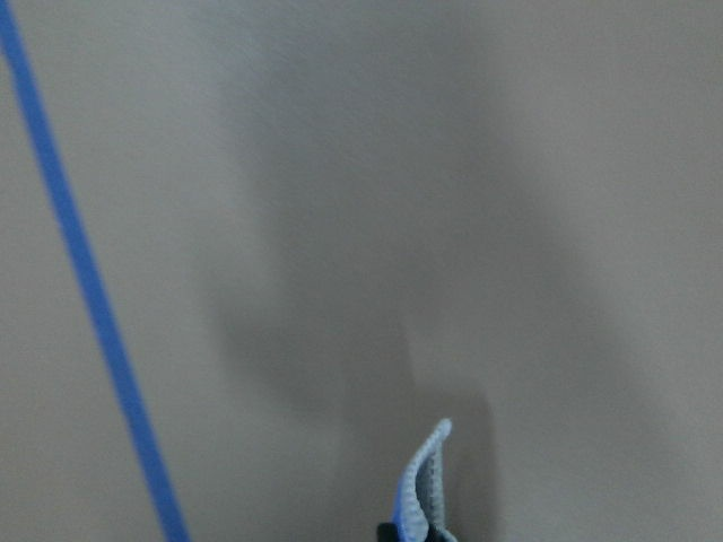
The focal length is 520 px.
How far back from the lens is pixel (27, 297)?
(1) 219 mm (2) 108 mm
1
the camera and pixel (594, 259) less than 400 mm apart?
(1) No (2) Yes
2
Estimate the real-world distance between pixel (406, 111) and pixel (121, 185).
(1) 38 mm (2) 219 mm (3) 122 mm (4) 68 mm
3
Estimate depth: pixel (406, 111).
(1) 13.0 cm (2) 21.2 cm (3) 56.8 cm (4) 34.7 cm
2
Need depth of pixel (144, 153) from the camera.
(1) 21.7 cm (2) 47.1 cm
1
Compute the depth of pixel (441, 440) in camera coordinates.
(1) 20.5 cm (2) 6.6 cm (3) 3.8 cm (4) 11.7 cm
1
